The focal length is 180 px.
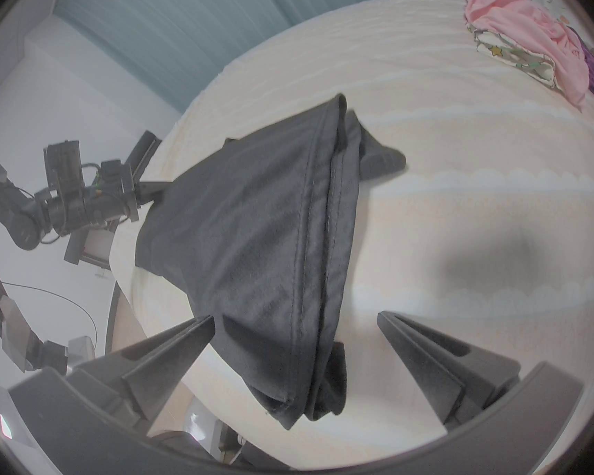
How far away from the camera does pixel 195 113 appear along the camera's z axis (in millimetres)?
540

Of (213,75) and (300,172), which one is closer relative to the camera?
(300,172)

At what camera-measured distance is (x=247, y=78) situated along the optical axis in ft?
1.292

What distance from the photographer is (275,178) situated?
0.387ft

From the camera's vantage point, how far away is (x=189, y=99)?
1.496m

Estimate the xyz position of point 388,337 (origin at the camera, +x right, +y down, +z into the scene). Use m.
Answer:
(0.046, 0.050, 0.077)

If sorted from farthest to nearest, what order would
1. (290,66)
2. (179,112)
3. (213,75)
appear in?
(179,112), (213,75), (290,66)

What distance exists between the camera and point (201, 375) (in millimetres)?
129

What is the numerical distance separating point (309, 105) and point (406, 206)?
178 mm

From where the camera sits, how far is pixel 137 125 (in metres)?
1.325

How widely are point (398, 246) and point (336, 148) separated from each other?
73mm

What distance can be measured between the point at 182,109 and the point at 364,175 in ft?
8.490

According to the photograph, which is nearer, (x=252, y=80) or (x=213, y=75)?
(x=252, y=80)

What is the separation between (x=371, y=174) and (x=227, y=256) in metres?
0.113

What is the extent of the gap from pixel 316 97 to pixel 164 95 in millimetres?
2482

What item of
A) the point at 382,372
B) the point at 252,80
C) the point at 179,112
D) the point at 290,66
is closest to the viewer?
the point at 382,372

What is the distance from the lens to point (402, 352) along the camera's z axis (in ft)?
0.216

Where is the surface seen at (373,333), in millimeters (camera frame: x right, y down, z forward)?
(42, 52, 87)

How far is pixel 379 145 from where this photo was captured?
0.372 ft

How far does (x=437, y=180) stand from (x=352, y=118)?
0.074m

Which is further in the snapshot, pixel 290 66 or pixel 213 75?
pixel 213 75

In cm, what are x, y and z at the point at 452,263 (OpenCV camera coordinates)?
(8.5, 1.5, 8.0)

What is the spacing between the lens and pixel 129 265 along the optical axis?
31.7cm
